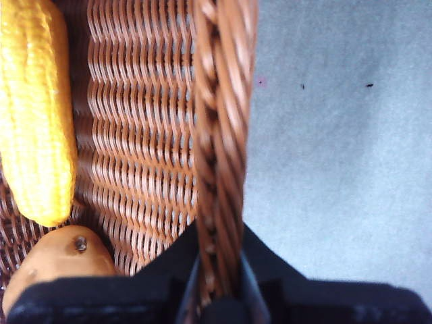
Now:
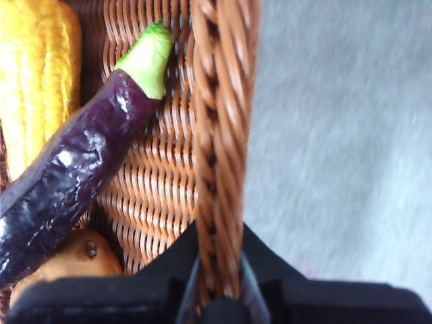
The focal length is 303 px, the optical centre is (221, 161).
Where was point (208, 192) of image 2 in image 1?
moved
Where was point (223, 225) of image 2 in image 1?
moved
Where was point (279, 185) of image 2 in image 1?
hidden
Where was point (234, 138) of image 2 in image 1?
moved
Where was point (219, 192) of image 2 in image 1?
moved
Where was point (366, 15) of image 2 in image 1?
out of view
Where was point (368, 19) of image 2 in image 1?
out of view
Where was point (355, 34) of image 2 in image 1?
out of view
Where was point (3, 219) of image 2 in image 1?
out of view
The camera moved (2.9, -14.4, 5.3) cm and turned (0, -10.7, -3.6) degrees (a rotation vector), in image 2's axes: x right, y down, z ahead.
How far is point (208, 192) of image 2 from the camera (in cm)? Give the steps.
Match in image 1: it moved, so can't triangulate
Estimated depth ≈ 8.8 cm
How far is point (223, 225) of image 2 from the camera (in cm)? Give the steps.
Match in image 1: it moved, so can't triangulate
Estimated depth ≈ 8.9 cm
